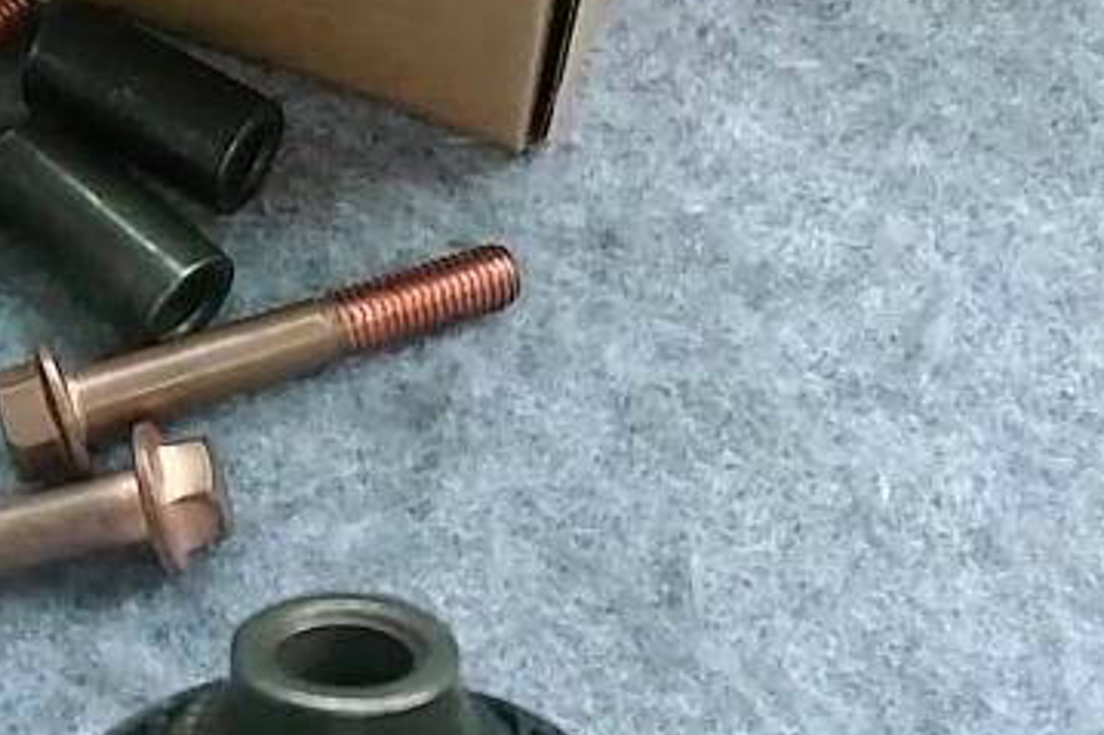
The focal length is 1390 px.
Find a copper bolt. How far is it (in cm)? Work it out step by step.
Location: (56, 410)
Edge pixels: (1, 422), (502, 310)
Apparent size = √((502 − 1)² + (422 − 310)²) = 513 px
True size ≈ 7.2 cm
Distance = focal length × true size ÷ apparent size = 1390 × 7.2 ÷ 513 = 19.5 cm
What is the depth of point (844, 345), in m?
0.21
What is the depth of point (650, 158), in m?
0.21
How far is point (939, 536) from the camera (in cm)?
19.7
